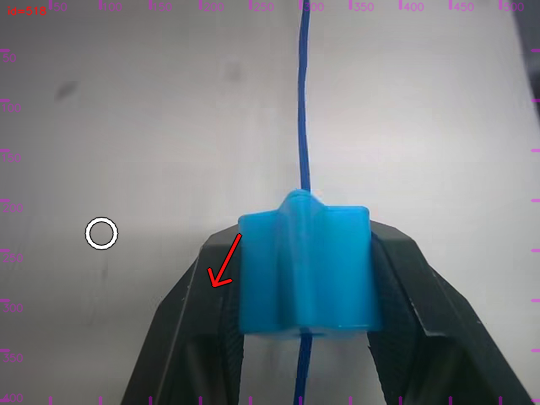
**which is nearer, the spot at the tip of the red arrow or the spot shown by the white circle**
The spot at the tip of the red arrow

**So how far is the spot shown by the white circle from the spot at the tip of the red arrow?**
6.6cm

